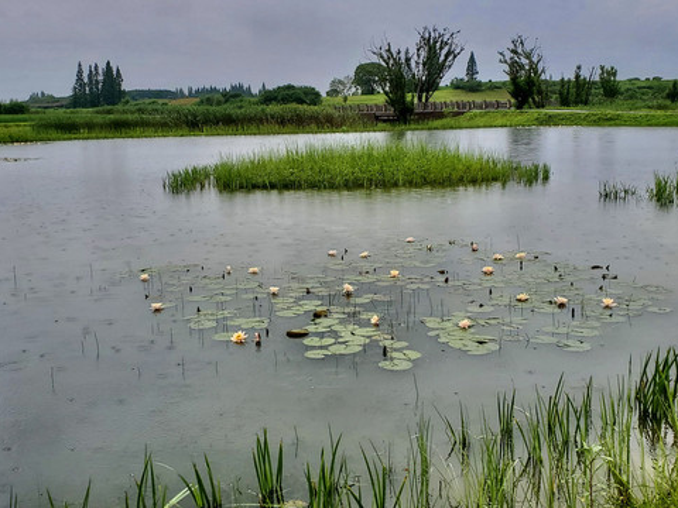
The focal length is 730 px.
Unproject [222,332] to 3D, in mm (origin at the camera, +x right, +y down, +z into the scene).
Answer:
(-902, 607, 5703)

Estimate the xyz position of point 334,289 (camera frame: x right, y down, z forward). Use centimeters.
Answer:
(-4, 33, 672)

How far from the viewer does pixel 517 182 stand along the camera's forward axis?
14928 millimetres

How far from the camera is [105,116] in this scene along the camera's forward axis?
1511 inches

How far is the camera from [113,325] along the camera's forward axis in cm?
602

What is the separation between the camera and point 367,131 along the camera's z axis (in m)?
36.8

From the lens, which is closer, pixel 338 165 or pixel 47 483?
pixel 47 483

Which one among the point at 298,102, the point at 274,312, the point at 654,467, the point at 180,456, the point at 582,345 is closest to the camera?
the point at 654,467

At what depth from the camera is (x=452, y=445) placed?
3.74 m

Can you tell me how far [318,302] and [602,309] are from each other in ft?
7.73

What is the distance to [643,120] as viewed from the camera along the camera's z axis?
1430 inches

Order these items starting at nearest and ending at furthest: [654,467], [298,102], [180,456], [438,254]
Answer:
[654,467] < [180,456] < [438,254] < [298,102]

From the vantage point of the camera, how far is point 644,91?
63900 millimetres

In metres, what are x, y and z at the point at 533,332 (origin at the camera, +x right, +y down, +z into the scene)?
(1.45, 0.58, 5.44)

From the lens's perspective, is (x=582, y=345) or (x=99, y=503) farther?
(x=582, y=345)

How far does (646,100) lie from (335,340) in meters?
49.4

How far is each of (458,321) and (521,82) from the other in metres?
45.2

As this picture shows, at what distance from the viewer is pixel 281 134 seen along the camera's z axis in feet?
113

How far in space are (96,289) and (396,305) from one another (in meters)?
2.97

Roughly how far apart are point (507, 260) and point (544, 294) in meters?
1.52

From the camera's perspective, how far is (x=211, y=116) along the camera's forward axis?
126ft

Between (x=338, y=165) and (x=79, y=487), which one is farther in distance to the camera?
(x=338, y=165)

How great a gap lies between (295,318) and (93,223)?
6.15 m
